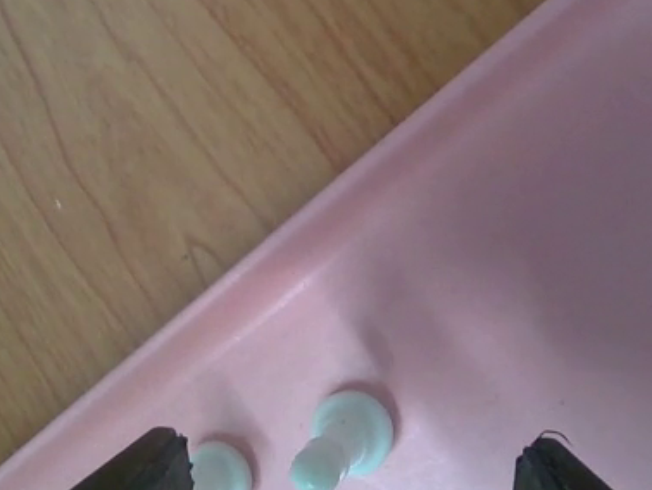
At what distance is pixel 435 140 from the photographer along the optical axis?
11.5 centimetres

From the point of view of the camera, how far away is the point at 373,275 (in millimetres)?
125

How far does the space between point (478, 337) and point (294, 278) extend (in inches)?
1.42

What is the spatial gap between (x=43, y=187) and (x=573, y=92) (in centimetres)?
11.7

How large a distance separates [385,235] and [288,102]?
3.3 centimetres

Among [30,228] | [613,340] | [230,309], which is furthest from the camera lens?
[30,228]

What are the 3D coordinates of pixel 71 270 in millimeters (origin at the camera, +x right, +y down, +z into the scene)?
(-58, 6, 157)

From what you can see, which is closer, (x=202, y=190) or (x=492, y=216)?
(x=492, y=216)

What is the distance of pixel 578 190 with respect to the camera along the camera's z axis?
0.110m

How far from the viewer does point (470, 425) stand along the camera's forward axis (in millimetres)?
122

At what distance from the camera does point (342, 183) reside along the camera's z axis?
116 millimetres

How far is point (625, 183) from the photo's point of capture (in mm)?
108

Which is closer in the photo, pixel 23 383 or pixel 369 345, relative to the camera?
pixel 369 345

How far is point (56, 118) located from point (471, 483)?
118 millimetres

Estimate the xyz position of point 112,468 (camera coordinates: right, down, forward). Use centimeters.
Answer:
(-2.4, 2.5, 7.8)

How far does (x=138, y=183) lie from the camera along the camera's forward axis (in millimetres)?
147

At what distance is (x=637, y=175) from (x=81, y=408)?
11.4 cm

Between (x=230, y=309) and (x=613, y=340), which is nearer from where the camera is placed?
(x=613, y=340)

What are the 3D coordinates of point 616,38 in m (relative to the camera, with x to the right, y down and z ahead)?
(0.046, -0.033, 0.104)

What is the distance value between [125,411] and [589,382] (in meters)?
0.095

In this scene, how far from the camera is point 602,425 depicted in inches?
4.46

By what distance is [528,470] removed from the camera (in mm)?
87

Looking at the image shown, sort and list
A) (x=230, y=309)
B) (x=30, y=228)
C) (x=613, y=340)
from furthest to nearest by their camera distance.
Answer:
1. (x=30, y=228)
2. (x=230, y=309)
3. (x=613, y=340)
